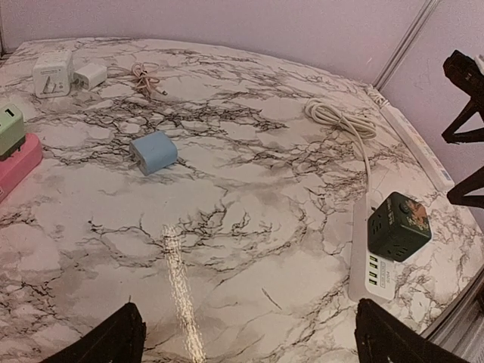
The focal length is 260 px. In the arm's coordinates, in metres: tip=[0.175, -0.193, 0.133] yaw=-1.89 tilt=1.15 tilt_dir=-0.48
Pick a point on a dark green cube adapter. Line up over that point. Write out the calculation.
Dark green cube adapter: pixel (398, 227)
Where the gripper would land: (198, 341)
Error right in the picture ≈ 0.182 m
Error up in the picture ≈ 0.096 m
Picture right, in the arm's axes = (cos(yaw), sin(yaw)) = (cos(-1.89), sin(-1.89)) = (-0.314, -0.949)
Picture up, in the arm's axes = (-sin(yaw), cos(yaw)) = (0.949, -0.314)
Move = error right * picture right + error up * picture up = 0.182 * (-0.314, -0.949) + 0.096 * (0.949, -0.314) = (0.034, -0.203) m
New position = tip + move = (0.175, -0.193) + (0.034, -0.203) = (0.209, -0.396) m
Distance to move = sqrt(0.034^2 + (-0.203)^2) = 0.206 m
Lined up before the move (within 0.02 m)? 0.206 >= 0.02, so no
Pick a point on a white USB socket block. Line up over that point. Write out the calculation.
White USB socket block: pixel (53, 71)
Where the gripper would land: (198, 341)
Error right in the picture ≈ -0.260 m
Error up in the picture ≈ 0.280 m
Picture right, in the arm's axes = (cos(yaw), sin(yaw)) = (cos(-1.89), sin(-1.89)) = (-0.314, -0.949)
Picture up, in the arm's axes = (-sin(yaw), cos(yaw)) = (0.949, -0.314)
Move = error right * picture right + error up * picture up = -0.260 * (-0.314, -0.949) + 0.280 * (0.949, -0.314) = (0.347, 0.159) m
New position = tip + move = (0.175, -0.193) + (0.347, 0.159) = (0.522, -0.034) m
Distance to move = sqrt(0.347^2 + 0.159^2) = 0.382 m
Lined up before the move (within 0.02 m)? 0.382 >= 0.02, so no
